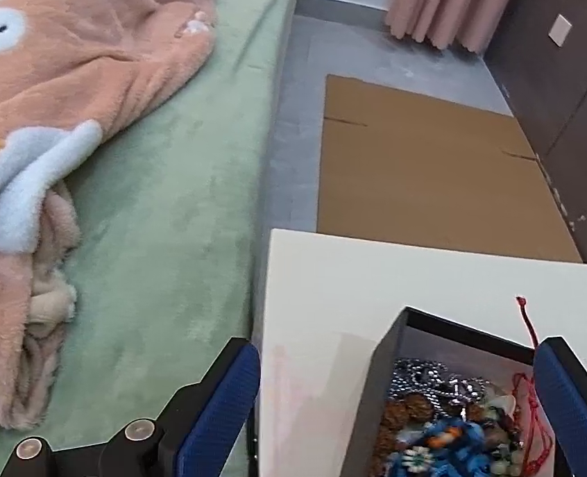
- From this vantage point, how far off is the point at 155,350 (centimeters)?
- The camera is 23.4 centimeters from the point at 155,350.
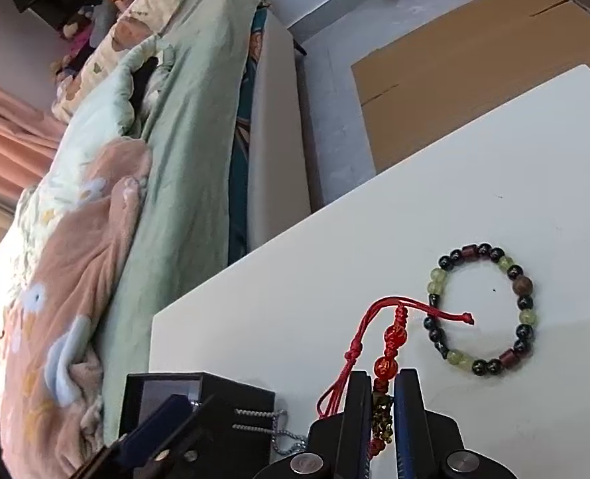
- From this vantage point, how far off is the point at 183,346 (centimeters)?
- The camera is 34.6 centimeters from the point at 183,346.
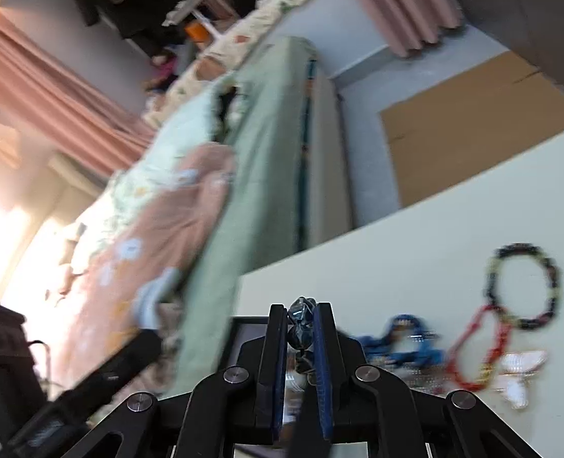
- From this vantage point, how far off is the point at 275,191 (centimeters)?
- The camera is 59.8 centimeters from the point at 275,191.
